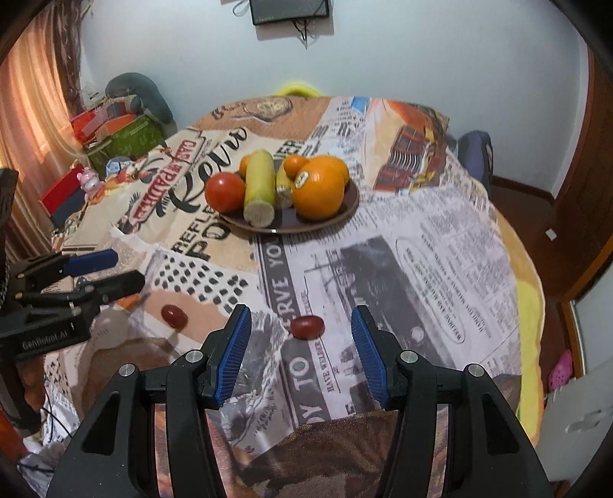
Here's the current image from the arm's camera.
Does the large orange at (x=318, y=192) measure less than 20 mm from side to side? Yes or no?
No.
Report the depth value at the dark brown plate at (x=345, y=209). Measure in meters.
0.276 m.
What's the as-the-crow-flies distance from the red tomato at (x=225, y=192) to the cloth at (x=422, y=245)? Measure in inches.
9.0 in.
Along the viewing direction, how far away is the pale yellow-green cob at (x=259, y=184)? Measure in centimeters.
25.2 cm.
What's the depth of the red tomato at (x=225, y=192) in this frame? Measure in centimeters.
24.9 cm.
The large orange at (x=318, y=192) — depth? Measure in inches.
9.3 in.
